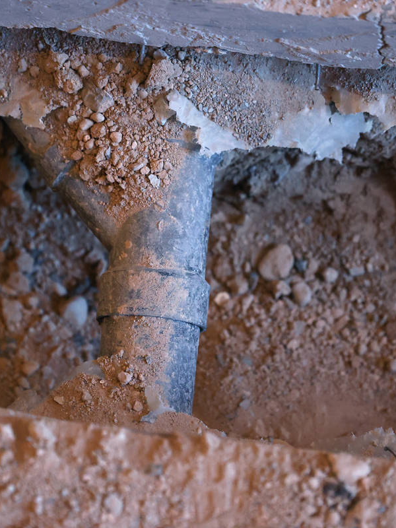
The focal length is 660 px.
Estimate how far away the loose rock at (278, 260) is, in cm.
239.6
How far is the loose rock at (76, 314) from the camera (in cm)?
236.5
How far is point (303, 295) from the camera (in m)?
2.387
